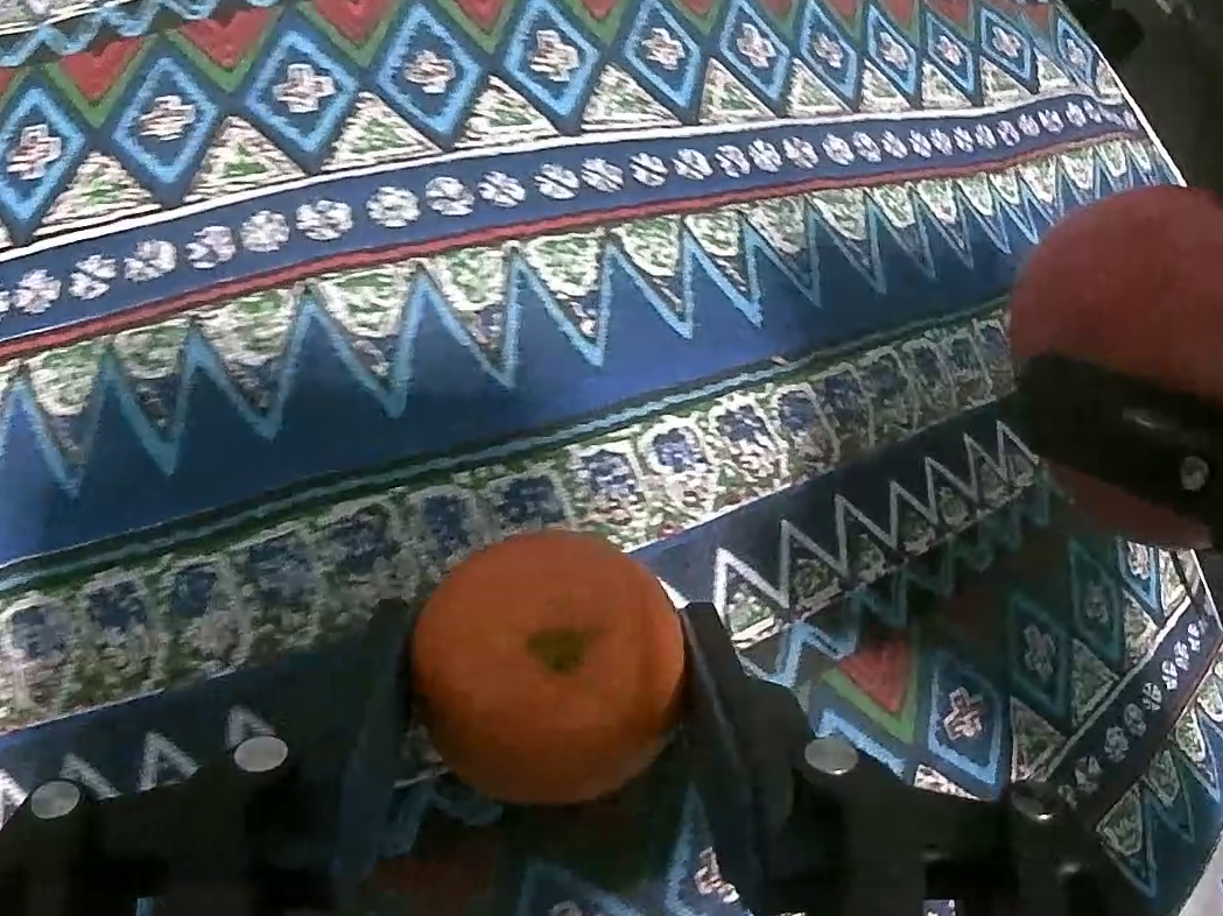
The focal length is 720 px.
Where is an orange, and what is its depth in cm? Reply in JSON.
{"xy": [547, 655], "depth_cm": 9.7}
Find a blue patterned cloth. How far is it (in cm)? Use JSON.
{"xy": [210, 276], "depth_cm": 14.6}
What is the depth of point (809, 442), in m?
0.17
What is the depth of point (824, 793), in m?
0.07
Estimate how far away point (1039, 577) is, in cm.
16.7
